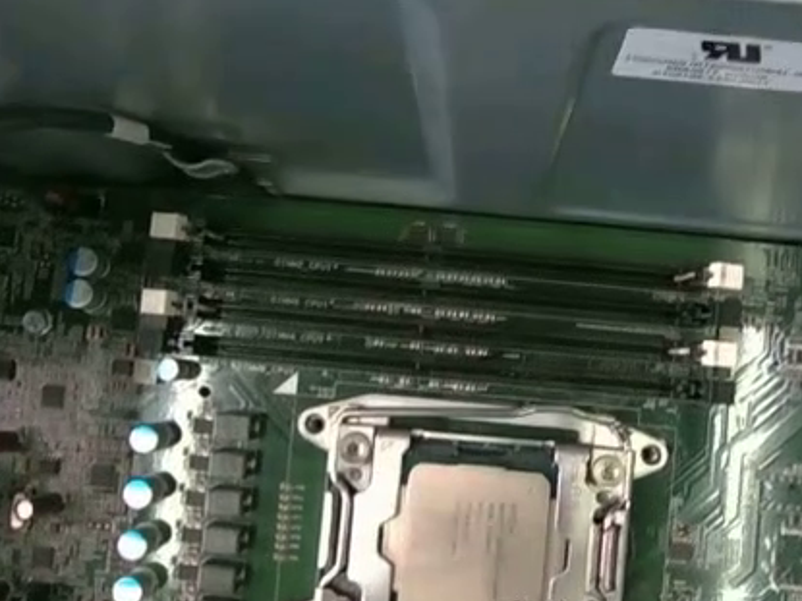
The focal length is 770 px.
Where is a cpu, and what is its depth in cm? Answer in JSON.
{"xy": [480, 532], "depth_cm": 20.5}
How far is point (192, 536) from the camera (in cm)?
21.2
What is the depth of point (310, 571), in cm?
21.2
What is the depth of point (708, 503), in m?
0.214
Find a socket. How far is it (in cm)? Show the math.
Pixel: (350, 532)
Endpoints: (323, 528), (625, 552)
Apparent size = sqrt((625 - 323)^2 + (552 - 528)^2) = 303 px
Actual size: about 8.2 cm
Distance = focal length * actual size / apparent size = 770 * 8.2 / 303 = 20.8 cm
